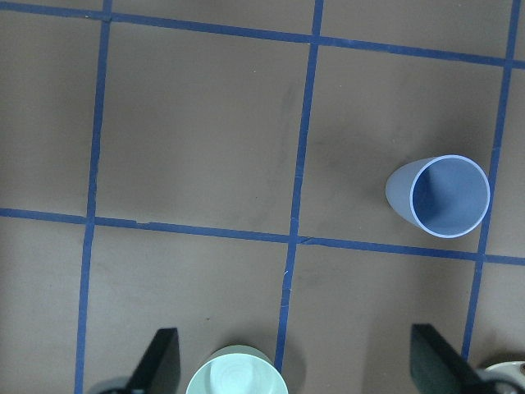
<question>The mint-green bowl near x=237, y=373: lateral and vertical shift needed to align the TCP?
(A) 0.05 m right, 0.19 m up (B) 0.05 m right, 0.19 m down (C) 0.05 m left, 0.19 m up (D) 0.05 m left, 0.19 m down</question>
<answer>D</answer>
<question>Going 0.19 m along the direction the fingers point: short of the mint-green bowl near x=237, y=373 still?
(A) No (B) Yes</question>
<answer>B</answer>
